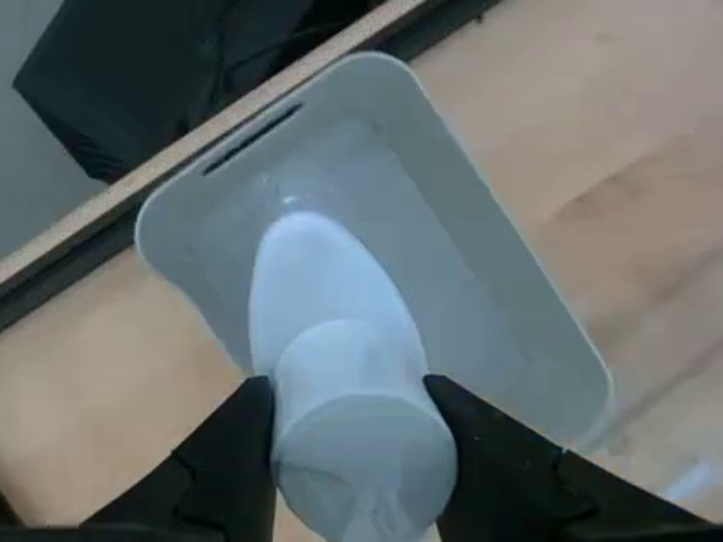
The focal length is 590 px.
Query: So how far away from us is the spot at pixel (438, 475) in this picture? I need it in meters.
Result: Roughly 0.085 m.
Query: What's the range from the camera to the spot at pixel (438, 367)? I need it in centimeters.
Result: Close to 33.6 cm.
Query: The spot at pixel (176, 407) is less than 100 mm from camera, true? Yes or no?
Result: no
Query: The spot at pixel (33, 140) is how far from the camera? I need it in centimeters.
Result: It's roughly 105.4 cm from the lens.
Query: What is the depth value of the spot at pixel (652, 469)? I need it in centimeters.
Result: About 35.7 cm from the camera.
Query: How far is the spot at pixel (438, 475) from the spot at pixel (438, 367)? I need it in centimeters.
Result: I'd say 25.4 cm.
